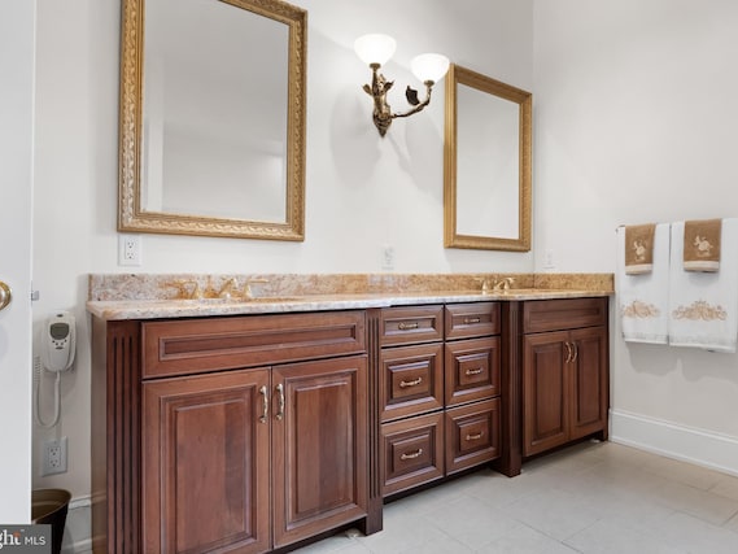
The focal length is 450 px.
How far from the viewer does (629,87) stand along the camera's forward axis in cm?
273

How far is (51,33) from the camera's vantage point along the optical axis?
1.65 meters

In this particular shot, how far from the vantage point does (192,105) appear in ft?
6.25

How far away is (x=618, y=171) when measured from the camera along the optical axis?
2782 mm

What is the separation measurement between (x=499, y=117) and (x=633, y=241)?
1.18 metres

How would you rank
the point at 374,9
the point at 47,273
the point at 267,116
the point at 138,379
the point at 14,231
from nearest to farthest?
the point at 14,231 < the point at 138,379 < the point at 47,273 < the point at 267,116 < the point at 374,9

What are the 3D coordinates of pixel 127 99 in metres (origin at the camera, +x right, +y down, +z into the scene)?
(-0.93, -0.69, 1.76)

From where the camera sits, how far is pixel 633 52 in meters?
2.71

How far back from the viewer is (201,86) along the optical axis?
6.33 ft

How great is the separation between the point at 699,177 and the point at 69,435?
10.5ft

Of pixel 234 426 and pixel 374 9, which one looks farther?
pixel 374 9

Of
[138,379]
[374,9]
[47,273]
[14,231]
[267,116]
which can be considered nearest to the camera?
[14,231]

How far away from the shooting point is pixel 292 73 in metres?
2.16

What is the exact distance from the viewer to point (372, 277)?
95.5 inches

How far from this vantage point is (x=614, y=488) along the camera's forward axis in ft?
7.01

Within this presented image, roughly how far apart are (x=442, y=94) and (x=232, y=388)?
7.11ft

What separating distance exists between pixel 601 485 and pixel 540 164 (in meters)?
2.10

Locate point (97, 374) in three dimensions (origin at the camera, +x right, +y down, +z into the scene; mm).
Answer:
(-912, 328, 1535)

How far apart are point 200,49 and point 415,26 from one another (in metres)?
1.33

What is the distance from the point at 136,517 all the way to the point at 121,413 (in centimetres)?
31

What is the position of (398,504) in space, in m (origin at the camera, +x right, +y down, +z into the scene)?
(0.13, 1.01, 2.01)

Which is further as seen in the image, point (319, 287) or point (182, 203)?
point (319, 287)
